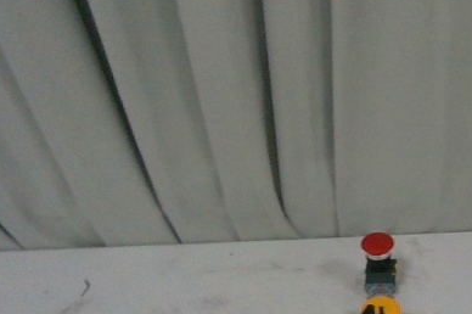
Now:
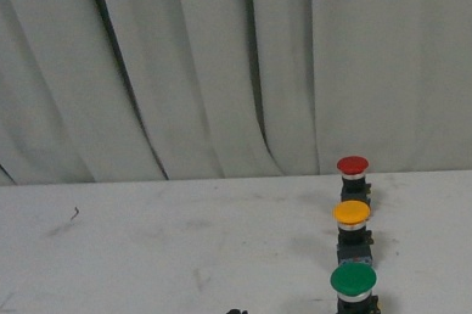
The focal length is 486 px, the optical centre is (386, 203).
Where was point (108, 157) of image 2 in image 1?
[118, 223]
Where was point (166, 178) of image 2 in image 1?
[179, 242]
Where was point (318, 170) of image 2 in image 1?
[337, 233]
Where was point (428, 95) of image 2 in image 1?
[455, 161]
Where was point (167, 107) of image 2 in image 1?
[179, 176]
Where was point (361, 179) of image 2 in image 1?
[387, 258]
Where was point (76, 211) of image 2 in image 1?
[86, 284]
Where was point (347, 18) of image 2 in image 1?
[370, 88]
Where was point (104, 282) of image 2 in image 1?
out of view
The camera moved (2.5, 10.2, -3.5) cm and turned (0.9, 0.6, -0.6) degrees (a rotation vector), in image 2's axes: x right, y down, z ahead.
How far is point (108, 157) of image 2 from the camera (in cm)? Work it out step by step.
Same point in image 1: (118, 223)
Lens distortion: small
Corrected for the turn = (118, 223) rotated by (-0.9, -0.6, 0.6) degrees = (111, 228)
Disparity in y = 228 - 157 = 71 px
Pixels from centre = 228 - 203 = 25 px
Depth = (focal length × move down - pixels from centre × move ahead) / disparity = (486 × 10.2 - 25 × (-3.5)) / 71 = (4957.2 - (-87.5)) / 71 = 5044.7 / 71 = 71.1 cm
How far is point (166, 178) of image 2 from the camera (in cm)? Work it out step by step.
Same point in image 1: (179, 242)
Lens distortion: small
Corrected for the turn = (179, 242) rotated by (-0.9, -0.6, 0.6) degrees = (172, 248)
Disparity in y = 248 - 178 = 70 px
Pixels from centre = 248 - 203 = 45 px
Depth = (focal length × move down - pixels from centre × move ahead) / disparity = (486 × 10.2 - 45 × (-3.5)) / 70 = (4957.2 - (-157.5)) / 70 = 5114.7 / 70 = 73.1 cm
